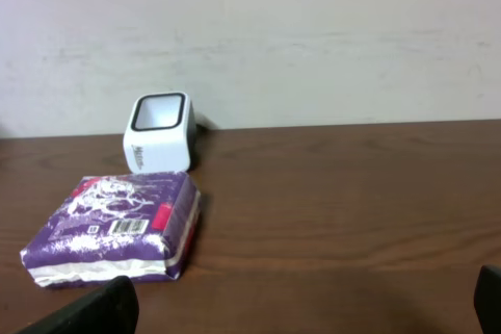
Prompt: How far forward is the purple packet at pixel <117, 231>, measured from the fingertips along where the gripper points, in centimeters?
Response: 17.7 cm.

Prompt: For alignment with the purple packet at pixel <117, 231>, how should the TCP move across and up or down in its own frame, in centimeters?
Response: 16.0 cm left; 9.3 cm down.

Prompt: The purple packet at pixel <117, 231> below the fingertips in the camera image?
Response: No.

